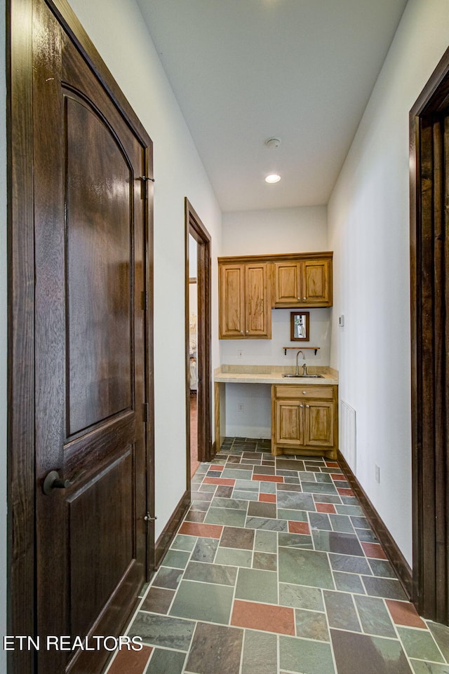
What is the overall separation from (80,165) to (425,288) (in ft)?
5.07

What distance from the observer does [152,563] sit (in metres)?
1.67

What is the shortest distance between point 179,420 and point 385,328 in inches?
59.9

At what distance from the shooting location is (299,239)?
4.07 m

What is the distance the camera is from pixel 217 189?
11.8ft

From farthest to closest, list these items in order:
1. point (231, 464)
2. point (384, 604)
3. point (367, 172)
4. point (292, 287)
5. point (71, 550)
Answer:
point (292, 287) > point (231, 464) > point (367, 172) > point (384, 604) > point (71, 550)

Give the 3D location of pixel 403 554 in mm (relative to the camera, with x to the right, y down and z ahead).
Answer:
(951, 1154, 1611)

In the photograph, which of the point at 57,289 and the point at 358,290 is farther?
the point at 358,290

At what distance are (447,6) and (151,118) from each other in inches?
56.1

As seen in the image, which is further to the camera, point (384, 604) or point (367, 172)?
point (367, 172)

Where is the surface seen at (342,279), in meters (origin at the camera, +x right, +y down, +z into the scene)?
(1.24, -0.61, 3.21)

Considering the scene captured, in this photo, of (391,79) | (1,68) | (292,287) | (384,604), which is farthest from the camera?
(292,287)

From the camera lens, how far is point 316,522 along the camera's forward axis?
2168 mm

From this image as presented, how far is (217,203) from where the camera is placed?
3852mm

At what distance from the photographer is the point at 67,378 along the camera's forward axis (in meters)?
1.02

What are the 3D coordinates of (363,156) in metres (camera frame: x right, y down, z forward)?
(1.08, -1.40, 2.35)

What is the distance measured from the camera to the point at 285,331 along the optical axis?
13.4 feet

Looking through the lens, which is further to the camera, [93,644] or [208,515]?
[208,515]

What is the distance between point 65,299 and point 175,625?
1.51 m

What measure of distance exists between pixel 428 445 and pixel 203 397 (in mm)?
2155

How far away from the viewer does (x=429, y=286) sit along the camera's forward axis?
142cm

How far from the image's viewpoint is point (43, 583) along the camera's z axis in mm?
881

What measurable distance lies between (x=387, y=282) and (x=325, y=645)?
71.9 inches
